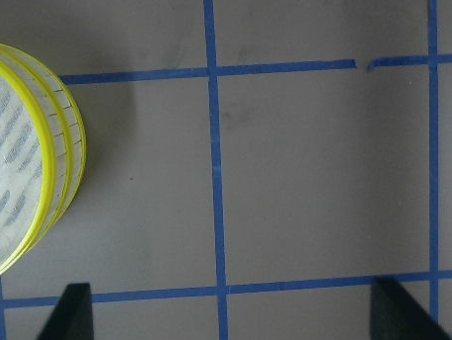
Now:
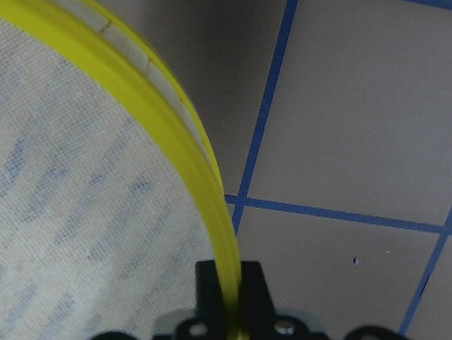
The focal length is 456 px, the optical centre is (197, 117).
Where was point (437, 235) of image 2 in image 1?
out of view
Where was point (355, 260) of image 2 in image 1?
out of view
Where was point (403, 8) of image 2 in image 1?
out of view
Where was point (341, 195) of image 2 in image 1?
out of view
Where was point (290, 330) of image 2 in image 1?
on the gripper
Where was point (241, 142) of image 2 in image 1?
[420, 217]
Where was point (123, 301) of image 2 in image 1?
out of view
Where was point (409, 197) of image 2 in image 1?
out of view
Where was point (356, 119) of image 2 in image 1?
out of view
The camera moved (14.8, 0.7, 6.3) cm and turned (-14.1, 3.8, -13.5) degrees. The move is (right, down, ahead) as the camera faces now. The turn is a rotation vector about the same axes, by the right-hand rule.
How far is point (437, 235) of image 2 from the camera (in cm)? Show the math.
In image 1: out of view, so can't triangulate
Estimated depth: about 51.3 cm
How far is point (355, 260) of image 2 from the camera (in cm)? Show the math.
In image 1: out of view, so can't triangulate
Estimated depth: about 51.9 cm
